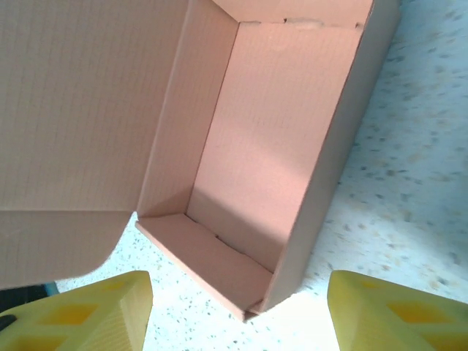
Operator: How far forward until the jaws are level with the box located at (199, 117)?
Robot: 12.4 cm or so.
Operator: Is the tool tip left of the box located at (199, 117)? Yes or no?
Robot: No
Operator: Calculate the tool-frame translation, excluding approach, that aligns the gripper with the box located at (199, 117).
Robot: You'd move 2.6 cm to the left and 2.3 cm up.
